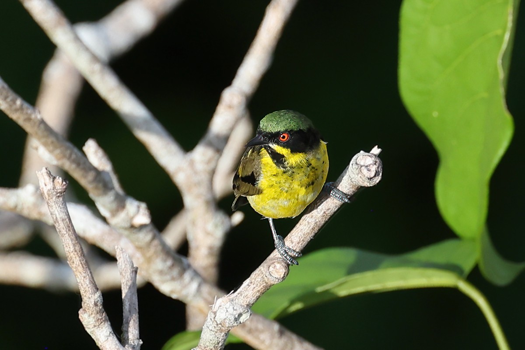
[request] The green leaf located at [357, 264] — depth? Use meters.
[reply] 0.493 m
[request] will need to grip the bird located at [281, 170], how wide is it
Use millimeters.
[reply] 40 mm
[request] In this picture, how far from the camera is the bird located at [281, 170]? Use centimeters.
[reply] 44.8 cm
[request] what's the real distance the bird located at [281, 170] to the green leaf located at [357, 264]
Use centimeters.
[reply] 7.5 cm
